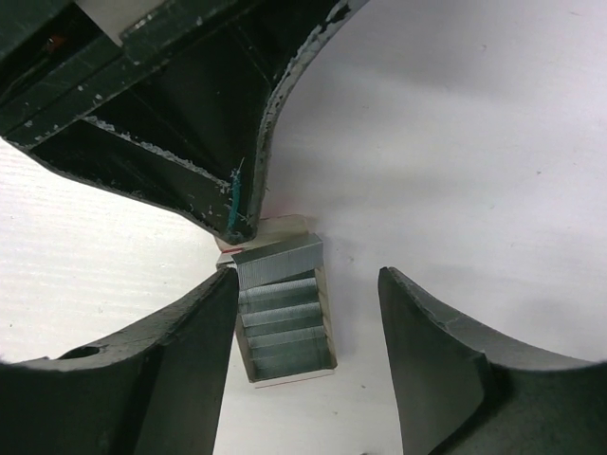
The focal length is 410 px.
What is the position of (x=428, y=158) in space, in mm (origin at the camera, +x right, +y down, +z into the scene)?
(53, -29, 172)

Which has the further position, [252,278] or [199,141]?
[252,278]

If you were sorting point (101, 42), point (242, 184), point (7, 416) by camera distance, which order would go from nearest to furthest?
point (7, 416)
point (101, 42)
point (242, 184)

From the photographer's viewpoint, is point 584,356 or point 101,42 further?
point 584,356

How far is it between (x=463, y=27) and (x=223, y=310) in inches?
5.42

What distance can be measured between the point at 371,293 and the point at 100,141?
12.9 centimetres

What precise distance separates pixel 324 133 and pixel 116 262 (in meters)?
0.10

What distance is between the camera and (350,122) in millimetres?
165

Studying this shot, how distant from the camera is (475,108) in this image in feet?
0.55

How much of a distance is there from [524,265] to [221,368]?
14.8cm

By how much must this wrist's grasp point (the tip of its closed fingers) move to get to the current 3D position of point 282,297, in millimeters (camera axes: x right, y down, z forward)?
(-11, 13, 27)

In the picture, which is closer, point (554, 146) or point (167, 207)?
point (167, 207)

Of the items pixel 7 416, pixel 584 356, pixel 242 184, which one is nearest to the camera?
pixel 7 416

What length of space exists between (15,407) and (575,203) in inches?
8.26

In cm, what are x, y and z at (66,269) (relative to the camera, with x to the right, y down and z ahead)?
(-10.1, 1.8, 17.6)

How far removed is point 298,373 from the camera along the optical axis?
0.622 feet

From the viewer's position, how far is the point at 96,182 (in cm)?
11.0

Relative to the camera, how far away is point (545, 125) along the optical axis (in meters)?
0.17

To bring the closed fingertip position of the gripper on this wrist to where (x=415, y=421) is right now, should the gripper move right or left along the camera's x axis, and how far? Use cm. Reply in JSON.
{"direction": "right", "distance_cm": 2.6}

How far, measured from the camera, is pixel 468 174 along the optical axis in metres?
0.17

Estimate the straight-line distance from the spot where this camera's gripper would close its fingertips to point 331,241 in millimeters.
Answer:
34

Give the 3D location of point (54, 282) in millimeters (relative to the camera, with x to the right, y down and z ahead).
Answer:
(-107, 24, 178)

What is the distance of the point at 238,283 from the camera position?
149 mm

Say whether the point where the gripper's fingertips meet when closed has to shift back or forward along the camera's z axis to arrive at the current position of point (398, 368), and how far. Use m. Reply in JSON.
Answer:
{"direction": "back", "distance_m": 0.033}

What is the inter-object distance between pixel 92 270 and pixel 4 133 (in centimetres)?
9.9

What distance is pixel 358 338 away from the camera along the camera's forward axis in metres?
0.20

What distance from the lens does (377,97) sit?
163mm
